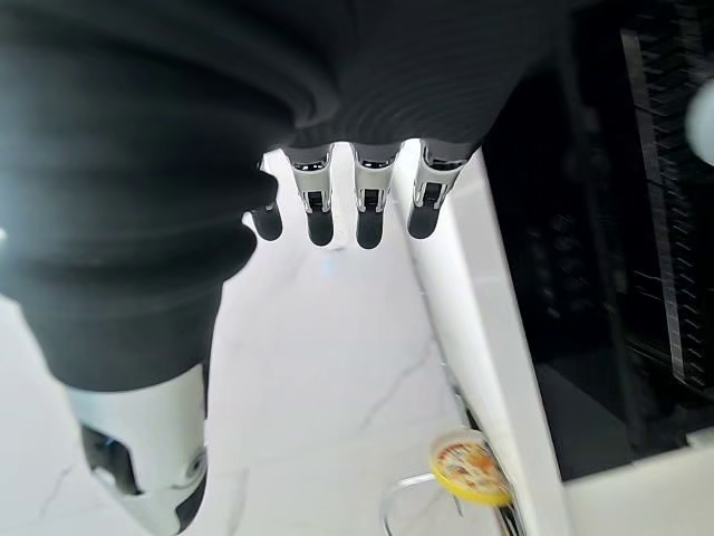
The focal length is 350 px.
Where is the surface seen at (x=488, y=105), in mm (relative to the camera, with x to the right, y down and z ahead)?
(33, -40, 77)

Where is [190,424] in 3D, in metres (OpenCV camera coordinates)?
(-0.029, 0.027, 0.068)

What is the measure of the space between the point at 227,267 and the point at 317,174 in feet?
0.328

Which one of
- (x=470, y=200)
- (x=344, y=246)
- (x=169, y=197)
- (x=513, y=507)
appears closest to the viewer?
(x=169, y=197)

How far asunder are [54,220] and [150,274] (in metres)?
0.014

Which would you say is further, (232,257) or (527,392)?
(527,392)

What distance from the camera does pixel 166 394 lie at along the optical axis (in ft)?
0.201

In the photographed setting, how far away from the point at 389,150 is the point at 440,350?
34.22 inches

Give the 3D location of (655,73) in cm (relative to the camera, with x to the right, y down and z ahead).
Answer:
(33.6, -22.7, 36.4)

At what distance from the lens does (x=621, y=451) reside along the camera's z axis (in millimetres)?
437

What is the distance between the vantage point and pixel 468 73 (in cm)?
6.4

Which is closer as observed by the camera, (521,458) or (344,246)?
(521,458)

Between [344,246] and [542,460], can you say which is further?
[344,246]

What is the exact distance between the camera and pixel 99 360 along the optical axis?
0.055m

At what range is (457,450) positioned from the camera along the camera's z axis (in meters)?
0.657

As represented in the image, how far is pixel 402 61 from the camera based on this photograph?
6.2cm

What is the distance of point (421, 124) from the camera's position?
0.258 feet

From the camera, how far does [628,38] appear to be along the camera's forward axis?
35.2 cm

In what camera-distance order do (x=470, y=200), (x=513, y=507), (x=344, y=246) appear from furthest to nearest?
1. (x=344, y=246)
2. (x=513, y=507)
3. (x=470, y=200)

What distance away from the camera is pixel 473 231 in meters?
0.365

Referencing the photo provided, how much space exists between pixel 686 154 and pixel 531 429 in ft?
1.164

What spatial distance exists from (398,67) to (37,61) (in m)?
0.053

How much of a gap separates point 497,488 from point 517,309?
360 mm
